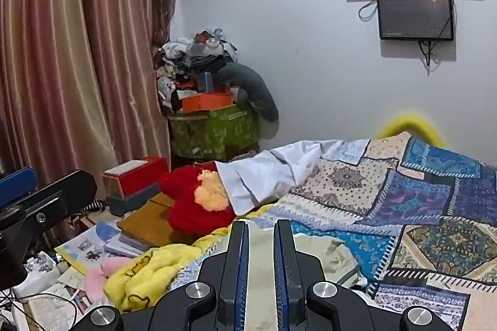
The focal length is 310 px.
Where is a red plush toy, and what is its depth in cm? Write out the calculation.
Location: (200, 208)
Edge pixels: (168, 210), (224, 188)
Size in the image = √((224 - 168)² + (210 - 188)²) = 60 px
True size ≈ 17.1 cm
Distance from the camera = focal length · true size / size in the image = 310 · 17.1 / 60 = 88.3 cm
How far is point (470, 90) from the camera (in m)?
1.355
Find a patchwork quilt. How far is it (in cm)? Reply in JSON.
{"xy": [445, 231], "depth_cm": 54.3}
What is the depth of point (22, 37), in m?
1.323
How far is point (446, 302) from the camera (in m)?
0.399
